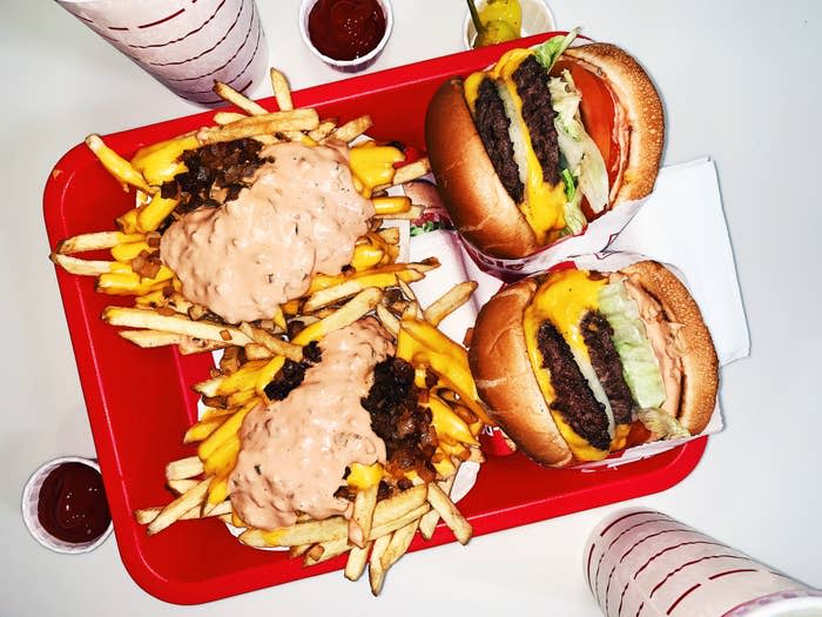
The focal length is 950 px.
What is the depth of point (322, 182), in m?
0.54
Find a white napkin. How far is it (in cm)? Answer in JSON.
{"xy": [693, 249], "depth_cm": 59.1}
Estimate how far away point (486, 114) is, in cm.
53.0
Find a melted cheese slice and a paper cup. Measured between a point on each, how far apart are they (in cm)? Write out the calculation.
Melted cheese slice: at (567, 320), depth ~ 51.8 cm
Paper cup: at (680, 571), depth ~ 50.2 cm
Gap in the image plane ~ 14.4 cm
Depth gap = 51.8 - 50.2 = 1.6 cm
Straight-line distance = sqrt(gap in the image plane**2 + depth gap**2) = sqrt(14.4**2 + 1.6**2) = 14.5 cm
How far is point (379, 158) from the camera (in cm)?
56.6
